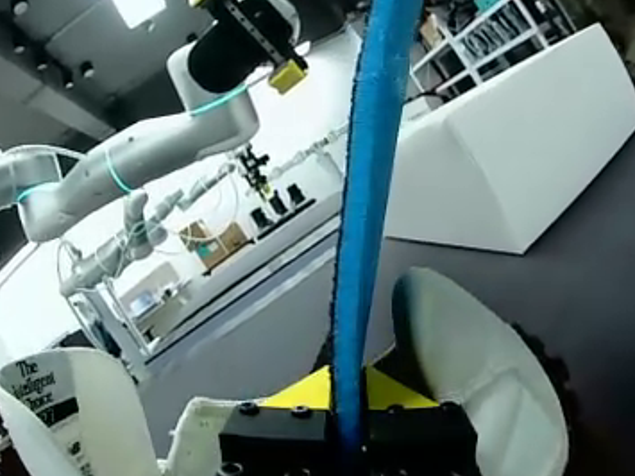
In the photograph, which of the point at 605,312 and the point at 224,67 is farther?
the point at 224,67

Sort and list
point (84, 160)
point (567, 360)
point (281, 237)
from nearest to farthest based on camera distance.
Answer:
point (567, 360) → point (84, 160) → point (281, 237)

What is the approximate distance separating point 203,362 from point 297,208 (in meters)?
3.17

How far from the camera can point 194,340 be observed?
967 millimetres

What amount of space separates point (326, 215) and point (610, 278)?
4.433ft

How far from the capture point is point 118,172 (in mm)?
533

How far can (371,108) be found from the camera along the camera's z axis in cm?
7.2

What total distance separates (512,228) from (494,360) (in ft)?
0.75

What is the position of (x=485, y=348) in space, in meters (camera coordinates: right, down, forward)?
(0.051, 0.034, 0.103)

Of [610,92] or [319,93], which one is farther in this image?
[319,93]

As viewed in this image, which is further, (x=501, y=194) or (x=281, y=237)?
(x=281, y=237)

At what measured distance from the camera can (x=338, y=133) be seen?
3912mm

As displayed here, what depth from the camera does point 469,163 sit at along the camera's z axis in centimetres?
28.8

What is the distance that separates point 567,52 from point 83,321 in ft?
7.17

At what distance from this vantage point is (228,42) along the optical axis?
0.34m

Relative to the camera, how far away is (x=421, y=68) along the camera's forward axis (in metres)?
4.48

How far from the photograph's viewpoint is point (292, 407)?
0.302 ft

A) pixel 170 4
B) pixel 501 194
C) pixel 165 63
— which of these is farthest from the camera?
pixel 165 63

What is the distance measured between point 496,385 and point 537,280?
19.3cm

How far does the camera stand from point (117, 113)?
4.33 meters

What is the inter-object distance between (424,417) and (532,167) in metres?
0.29

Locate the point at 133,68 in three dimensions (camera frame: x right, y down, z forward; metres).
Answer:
(-2.297, -2.032, 3.878)

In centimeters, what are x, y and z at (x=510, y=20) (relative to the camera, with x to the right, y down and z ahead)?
(163.8, -189.8, 255.1)
